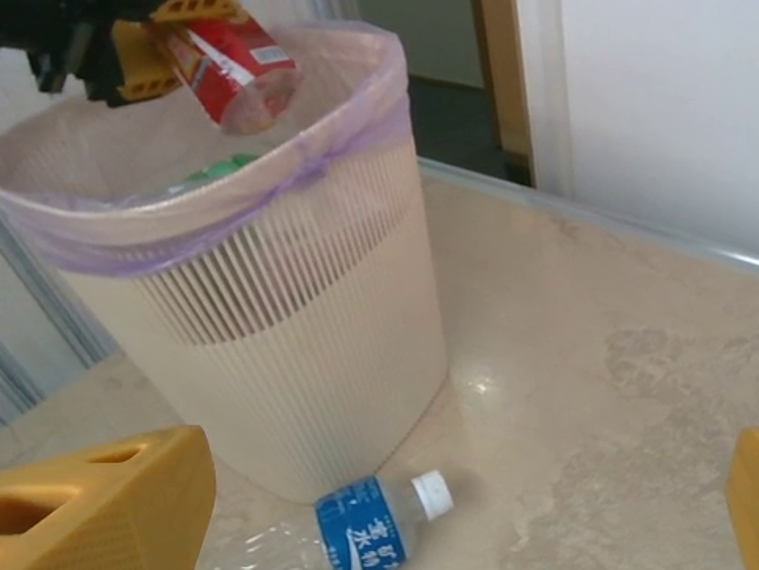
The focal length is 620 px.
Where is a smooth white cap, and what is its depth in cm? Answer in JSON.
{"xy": [432, 488], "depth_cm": 43.9}
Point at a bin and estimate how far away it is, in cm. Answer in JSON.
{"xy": [268, 292], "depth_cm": 36.4}
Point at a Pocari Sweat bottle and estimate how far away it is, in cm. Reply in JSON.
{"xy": [328, 551], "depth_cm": 40.1}
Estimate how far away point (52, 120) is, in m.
0.446
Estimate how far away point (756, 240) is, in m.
0.710
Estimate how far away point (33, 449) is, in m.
0.586
